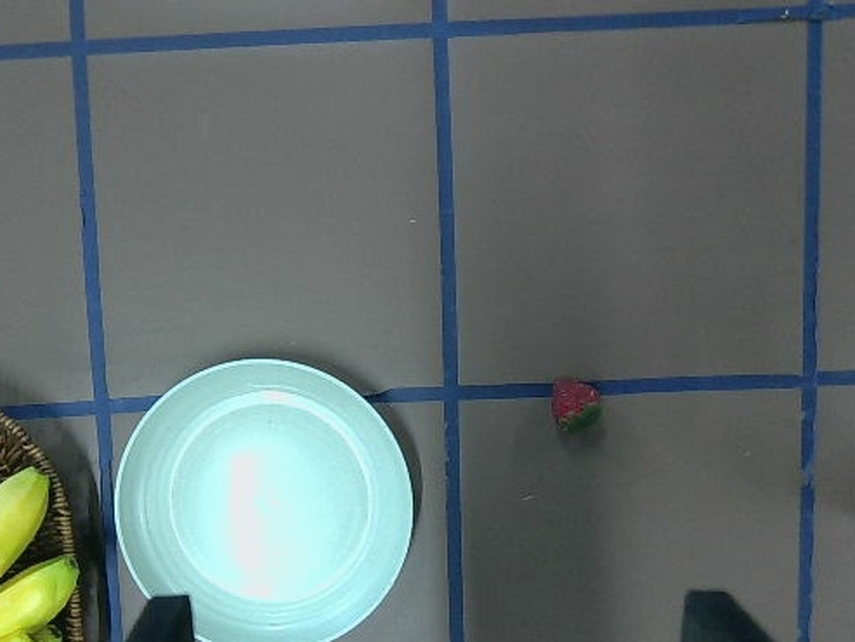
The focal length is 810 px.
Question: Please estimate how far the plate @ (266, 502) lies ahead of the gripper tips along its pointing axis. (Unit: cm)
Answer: 37.7 centimetres.

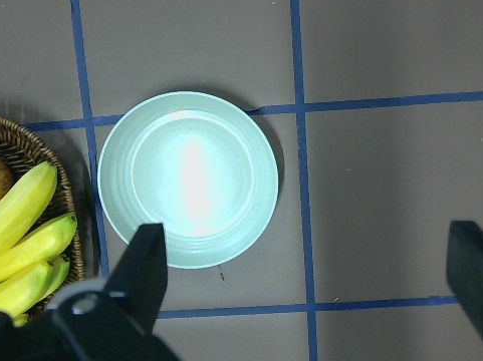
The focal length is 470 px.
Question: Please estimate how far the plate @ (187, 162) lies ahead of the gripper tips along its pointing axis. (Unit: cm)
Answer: 35.4 centimetres.

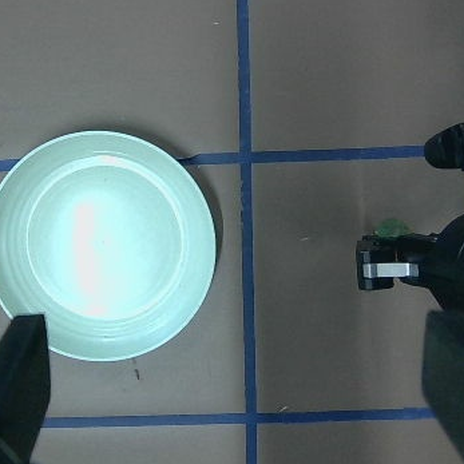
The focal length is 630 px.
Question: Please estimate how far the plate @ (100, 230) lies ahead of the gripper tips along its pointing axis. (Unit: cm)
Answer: 37.3 centimetres.

